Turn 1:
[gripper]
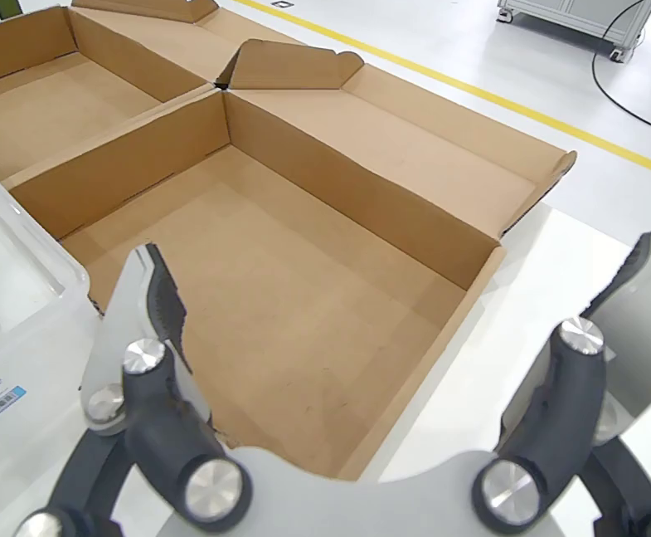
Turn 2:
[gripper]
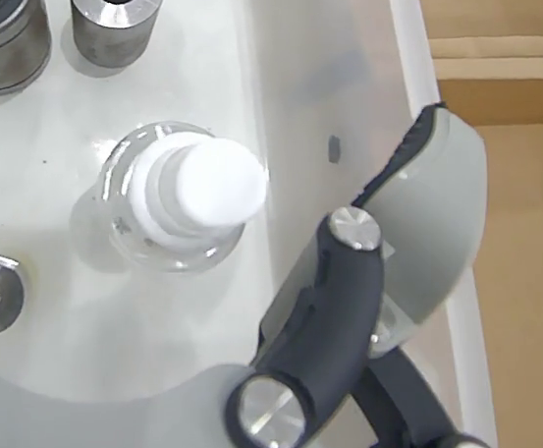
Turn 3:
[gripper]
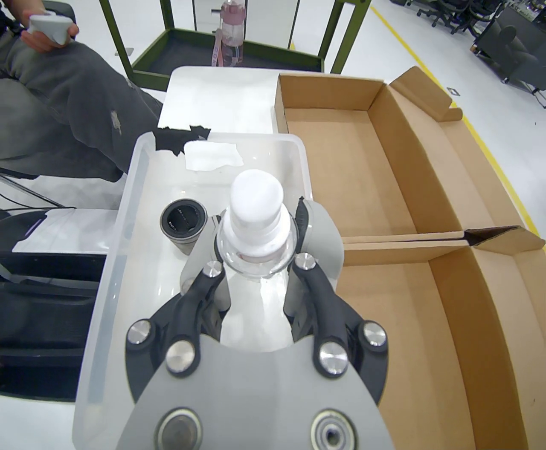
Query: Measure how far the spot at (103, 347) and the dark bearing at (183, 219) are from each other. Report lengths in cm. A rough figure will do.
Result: Best guess: 15 cm.
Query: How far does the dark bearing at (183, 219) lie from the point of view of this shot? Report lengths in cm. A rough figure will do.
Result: It's about 26 cm away.
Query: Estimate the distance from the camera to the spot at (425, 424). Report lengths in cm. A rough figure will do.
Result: 21 cm.
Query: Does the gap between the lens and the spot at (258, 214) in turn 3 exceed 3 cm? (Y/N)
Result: Y
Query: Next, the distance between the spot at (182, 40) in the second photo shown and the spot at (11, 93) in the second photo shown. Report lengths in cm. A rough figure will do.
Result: About 9 cm, straight-line.
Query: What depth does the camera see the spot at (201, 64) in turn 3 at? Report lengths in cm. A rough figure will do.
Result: Estimated at 77 cm.
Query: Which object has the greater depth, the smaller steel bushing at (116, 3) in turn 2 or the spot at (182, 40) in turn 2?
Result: The spot at (182, 40) in turn 2 is more distant.
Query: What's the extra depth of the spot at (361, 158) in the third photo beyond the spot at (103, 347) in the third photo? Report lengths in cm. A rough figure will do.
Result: Just about 22 cm.
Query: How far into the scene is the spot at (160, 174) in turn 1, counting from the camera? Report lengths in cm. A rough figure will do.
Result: It's roughly 41 cm from the lens.
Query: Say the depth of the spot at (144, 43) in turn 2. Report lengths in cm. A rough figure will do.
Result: That's 20 cm.
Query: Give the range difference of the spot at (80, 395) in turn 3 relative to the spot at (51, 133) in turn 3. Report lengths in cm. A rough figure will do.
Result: About -30 cm.
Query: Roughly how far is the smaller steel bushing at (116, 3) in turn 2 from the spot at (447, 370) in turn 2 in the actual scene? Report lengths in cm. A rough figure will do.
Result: I'd say 16 cm.
